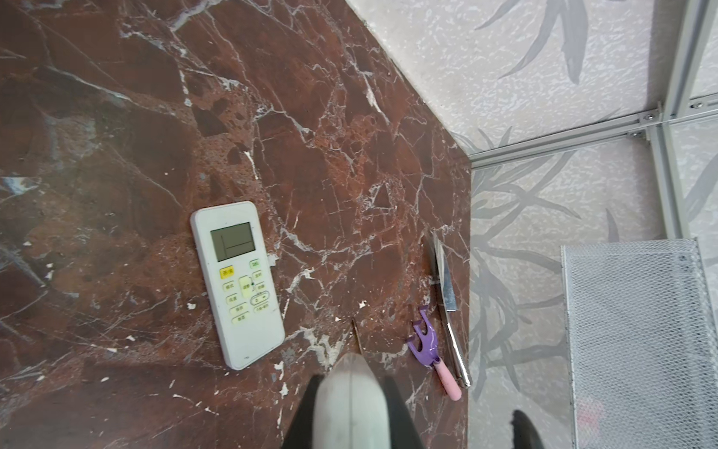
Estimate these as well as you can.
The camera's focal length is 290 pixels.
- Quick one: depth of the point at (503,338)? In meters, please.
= 0.679
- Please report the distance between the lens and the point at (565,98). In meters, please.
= 0.606
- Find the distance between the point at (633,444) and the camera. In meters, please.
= 0.471
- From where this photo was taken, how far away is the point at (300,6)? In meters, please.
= 0.353
